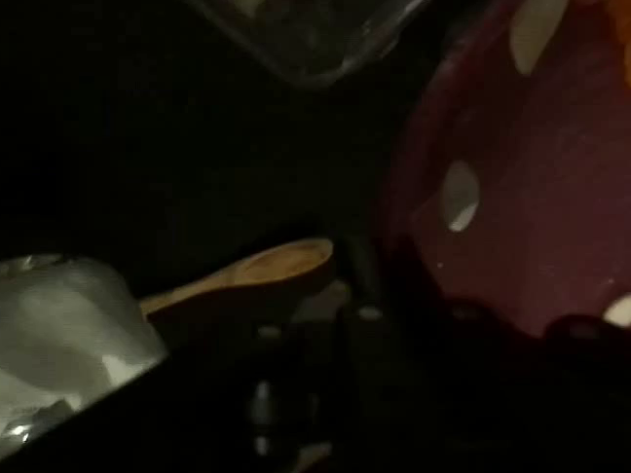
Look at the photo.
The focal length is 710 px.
Out of the spot at pixel [178, 75] and the spot at pixel [190, 177], closest to the camera is the spot at pixel [178, 75].
As for the spot at pixel [519, 317] and the spot at pixel [184, 76], the farther away is the spot at pixel [184, 76].
Of the spot at pixel [303, 33] and the spot at pixel [129, 156], nearest the camera position is the spot at pixel [303, 33].
The distance between the lens and the spot at pixel [360, 73] is 447 millimeters.
Going straight from the spot at pixel [184, 76] to the spot at pixel [519, 317] covers 242 millimeters.
In the real scene, the spot at pixel [303, 33] and the spot at pixel [190, 177] are separated by 143 millimeters, point to point.
